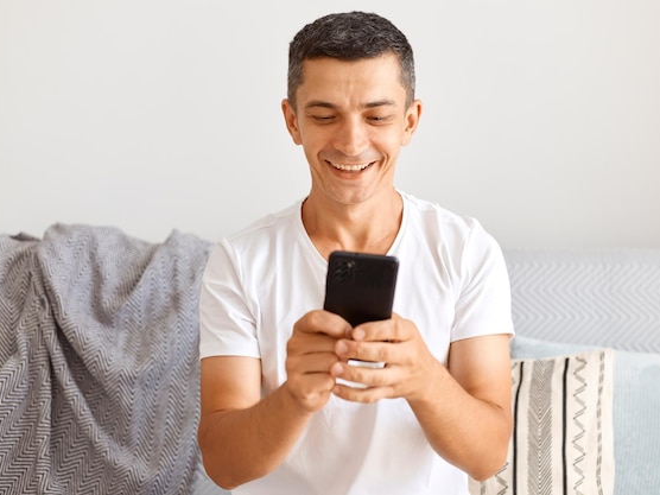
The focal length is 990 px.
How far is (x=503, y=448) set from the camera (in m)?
1.39

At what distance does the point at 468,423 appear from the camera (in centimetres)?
131

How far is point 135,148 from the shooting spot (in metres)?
2.55

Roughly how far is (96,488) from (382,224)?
946mm

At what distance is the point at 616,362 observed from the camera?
2.00 m

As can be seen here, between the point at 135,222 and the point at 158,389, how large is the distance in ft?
2.00

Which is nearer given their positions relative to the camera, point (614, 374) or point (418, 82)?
point (614, 374)

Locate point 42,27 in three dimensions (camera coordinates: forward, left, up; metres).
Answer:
(2.52, 0.73, 0.56)

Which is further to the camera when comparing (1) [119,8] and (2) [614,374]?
(1) [119,8]

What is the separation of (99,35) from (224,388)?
1.39m

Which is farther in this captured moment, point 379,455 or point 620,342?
point 620,342

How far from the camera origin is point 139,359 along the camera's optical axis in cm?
212

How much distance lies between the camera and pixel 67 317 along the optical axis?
2.11m

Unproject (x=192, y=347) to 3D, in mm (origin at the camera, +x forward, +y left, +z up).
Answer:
(2190, 304, -221)

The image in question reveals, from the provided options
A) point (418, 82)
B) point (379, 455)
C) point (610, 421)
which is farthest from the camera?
point (418, 82)

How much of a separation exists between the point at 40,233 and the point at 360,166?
1459 millimetres

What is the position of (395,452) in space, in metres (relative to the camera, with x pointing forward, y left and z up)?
(1.43, -0.10, -0.30)

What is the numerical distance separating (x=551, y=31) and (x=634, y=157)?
370 millimetres

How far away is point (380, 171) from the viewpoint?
4.64 feet

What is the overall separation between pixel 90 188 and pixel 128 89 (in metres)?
0.27

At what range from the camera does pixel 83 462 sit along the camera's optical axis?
207cm

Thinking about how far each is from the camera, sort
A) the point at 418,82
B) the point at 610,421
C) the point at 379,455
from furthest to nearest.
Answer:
the point at 418,82
the point at 610,421
the point at 379,455

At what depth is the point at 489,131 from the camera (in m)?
2.45
